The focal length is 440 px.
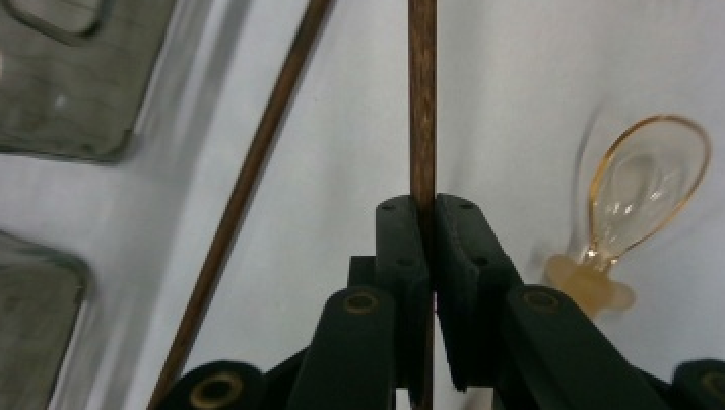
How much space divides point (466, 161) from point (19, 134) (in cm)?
12.4

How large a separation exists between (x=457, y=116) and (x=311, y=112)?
0.161 ft

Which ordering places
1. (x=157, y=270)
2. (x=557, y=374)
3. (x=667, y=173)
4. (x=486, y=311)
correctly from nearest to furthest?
(x=557, y=374)
(x=486, y=311)
(x=667, y=173)
(x=157, y=270)

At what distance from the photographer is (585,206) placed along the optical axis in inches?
5.49

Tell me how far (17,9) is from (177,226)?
7.6cm

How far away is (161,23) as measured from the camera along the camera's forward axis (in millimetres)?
150

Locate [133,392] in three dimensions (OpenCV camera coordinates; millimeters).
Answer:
(-80, 66, 159)

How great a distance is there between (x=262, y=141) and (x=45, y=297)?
0.270ft

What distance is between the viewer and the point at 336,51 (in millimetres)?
149

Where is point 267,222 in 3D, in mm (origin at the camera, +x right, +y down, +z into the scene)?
(-32, 6, 153)

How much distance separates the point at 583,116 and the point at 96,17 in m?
0.147

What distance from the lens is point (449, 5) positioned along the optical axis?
0.144m

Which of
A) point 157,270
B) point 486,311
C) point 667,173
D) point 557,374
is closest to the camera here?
point 557,374

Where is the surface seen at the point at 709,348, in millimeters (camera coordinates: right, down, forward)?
(112, 46, 135)

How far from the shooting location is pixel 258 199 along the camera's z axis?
153mm

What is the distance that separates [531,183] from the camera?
0.465 feet

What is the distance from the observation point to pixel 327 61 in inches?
5.89

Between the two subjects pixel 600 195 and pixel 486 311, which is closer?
pixel 486 311

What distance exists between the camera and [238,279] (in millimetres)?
154

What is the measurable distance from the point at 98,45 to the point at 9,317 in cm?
8.0

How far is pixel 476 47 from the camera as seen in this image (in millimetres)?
144

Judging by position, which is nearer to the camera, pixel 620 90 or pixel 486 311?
pixel 486 311

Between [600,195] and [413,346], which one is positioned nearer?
[413,346]
